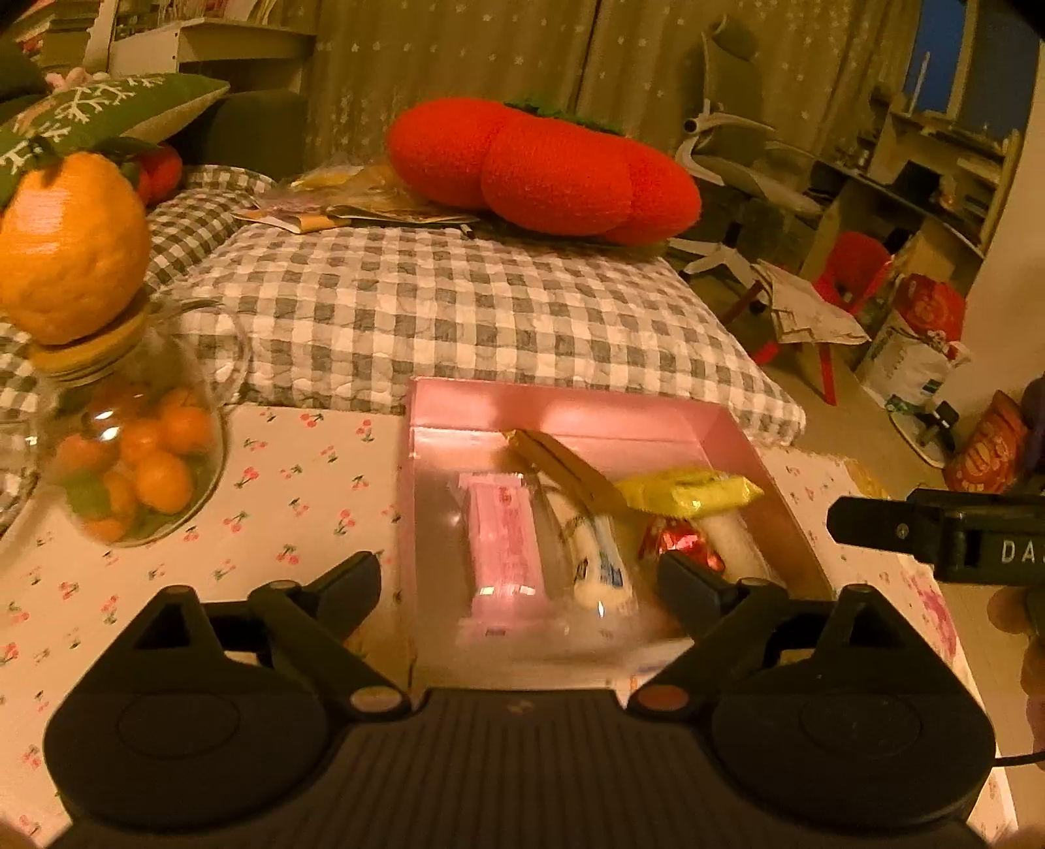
| larger camera distance the box at (626,434) or the pink packet at (502,535) | box |
| the red wrapper at (665,535) depth estimate (millimetres) | 271 |
| gripper opening for the pink packet at (502,535) (millimetres) | 36 |
